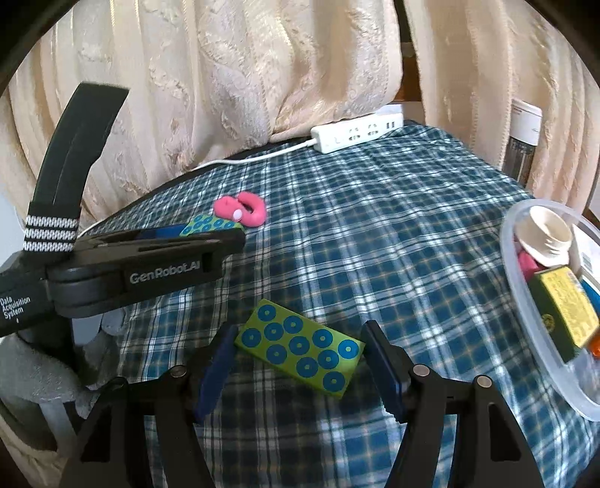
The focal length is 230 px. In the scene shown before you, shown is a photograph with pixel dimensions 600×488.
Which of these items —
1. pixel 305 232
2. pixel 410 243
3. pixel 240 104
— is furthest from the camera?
pixel 240 104

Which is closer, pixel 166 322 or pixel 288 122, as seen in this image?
pixel 166 322

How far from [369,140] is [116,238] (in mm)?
403

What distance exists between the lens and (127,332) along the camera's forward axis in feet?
0.603

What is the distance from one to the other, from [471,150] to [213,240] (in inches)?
22.10

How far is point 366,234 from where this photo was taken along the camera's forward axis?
0.659 feet

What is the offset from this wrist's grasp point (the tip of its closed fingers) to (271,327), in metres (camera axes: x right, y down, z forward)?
(-0.016, -0.005, -0.018)

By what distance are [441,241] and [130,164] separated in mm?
609

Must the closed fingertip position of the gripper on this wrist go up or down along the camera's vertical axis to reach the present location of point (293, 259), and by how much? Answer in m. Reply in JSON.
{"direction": "up", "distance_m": 0.041}

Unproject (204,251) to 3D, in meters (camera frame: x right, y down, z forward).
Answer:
(-0.044, -0.006, 0.098)

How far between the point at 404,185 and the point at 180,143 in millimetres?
436

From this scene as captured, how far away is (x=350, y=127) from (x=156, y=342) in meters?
0.401

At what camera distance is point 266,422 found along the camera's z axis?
0.379 feet

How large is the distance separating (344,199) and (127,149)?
0.497m

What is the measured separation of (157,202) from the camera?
1.305ft

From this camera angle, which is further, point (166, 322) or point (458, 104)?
point (458, 104)

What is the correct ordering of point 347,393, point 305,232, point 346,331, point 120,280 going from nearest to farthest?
point 120,280, point 347,393, point 346,331, point 305,232

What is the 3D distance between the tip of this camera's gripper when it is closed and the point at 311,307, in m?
0.037

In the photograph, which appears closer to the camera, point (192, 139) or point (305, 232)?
point (305, 232)

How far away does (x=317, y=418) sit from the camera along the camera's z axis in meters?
0.112

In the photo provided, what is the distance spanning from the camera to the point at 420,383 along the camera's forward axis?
64 millimetres

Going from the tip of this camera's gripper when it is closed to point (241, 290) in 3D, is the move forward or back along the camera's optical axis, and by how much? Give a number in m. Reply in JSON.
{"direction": "forward", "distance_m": 0.061}

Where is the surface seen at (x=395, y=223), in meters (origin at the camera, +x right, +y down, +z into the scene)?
(0.088, -0.038, 0.202)

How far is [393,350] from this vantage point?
8.6 centimetres

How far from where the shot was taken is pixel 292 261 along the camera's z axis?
0.657 ft

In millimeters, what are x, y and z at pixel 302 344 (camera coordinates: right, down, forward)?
(0, 37, 104)

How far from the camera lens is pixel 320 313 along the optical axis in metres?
0.161
